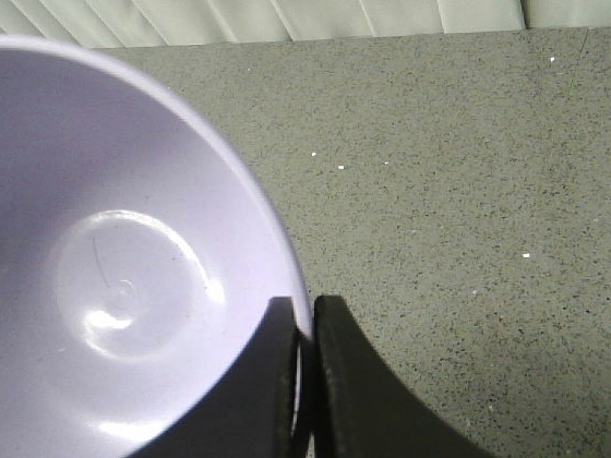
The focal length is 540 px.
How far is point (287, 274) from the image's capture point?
4.78 inches

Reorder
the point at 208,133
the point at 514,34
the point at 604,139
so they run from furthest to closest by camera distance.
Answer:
the point at 514,34 > the point at 604,139 > the point at 208,133

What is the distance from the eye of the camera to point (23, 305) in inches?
6.92

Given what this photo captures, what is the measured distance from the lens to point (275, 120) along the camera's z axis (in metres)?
0.67

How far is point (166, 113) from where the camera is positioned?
0.13 meters

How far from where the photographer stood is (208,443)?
0.07 m

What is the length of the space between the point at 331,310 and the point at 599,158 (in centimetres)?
43.5

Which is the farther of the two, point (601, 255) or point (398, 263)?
point (398, 263)

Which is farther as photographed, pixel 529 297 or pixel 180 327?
pixel 529 297

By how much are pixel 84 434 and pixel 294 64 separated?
617 millimetres

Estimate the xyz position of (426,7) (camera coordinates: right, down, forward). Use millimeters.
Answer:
(144, -266, 641)

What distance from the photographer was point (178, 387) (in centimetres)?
16.9

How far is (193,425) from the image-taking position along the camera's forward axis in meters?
0.07

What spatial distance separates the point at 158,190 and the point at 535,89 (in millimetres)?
470

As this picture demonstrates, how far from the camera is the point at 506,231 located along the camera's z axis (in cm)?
46.1

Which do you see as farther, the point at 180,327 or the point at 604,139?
the point at 604,139

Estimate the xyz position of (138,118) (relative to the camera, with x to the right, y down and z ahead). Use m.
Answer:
(-0.043, -0.028, 0.139)

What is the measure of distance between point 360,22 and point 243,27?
7.88 inches

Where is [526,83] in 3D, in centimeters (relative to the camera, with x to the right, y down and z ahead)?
(22.0, -14.5, 53.7)

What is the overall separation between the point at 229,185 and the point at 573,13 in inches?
21.99

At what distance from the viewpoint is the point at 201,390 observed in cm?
16.5

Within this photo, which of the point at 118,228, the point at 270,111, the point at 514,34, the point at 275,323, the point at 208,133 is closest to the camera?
the point at 275,323

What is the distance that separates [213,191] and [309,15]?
0.65 m
